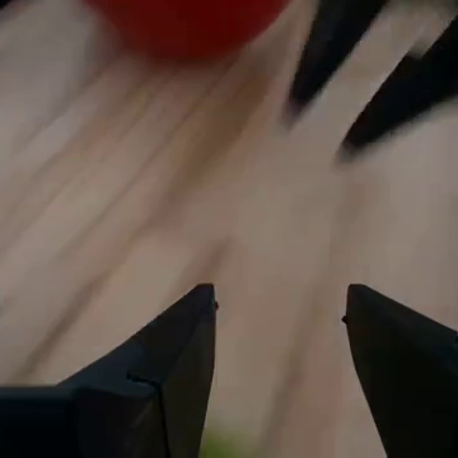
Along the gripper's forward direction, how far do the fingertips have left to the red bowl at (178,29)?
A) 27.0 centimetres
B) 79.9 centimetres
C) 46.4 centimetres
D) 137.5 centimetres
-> A)
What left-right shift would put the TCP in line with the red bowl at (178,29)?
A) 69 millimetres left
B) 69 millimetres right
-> A)
